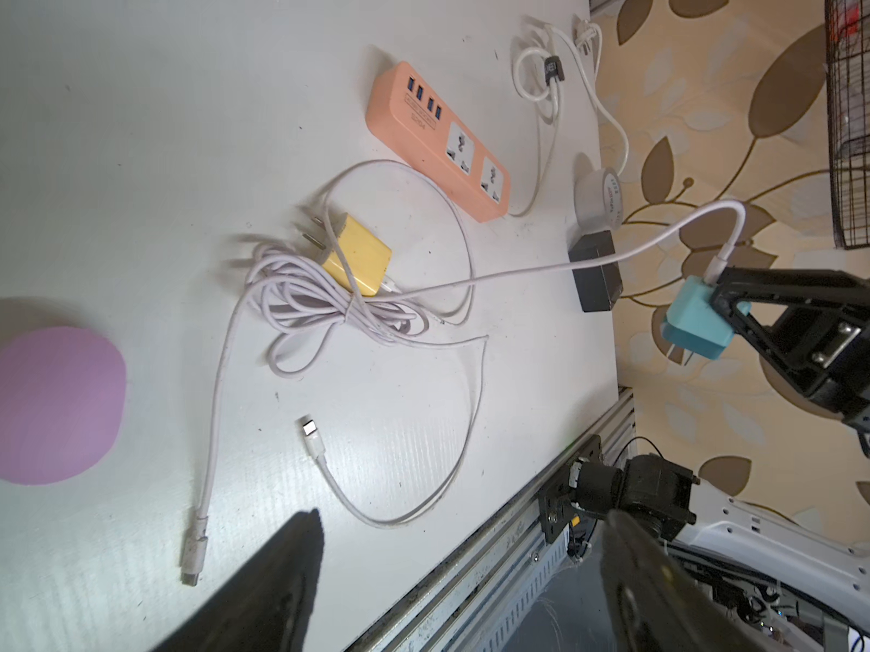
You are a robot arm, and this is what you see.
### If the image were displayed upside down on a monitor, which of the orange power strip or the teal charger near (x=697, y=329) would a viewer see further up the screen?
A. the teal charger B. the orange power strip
A. the teal charger

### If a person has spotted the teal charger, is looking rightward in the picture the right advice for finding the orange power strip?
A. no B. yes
A. no

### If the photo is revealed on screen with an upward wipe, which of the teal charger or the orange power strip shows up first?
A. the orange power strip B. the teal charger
B. the teal charger

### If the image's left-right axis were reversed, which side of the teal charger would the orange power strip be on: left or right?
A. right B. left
A. right

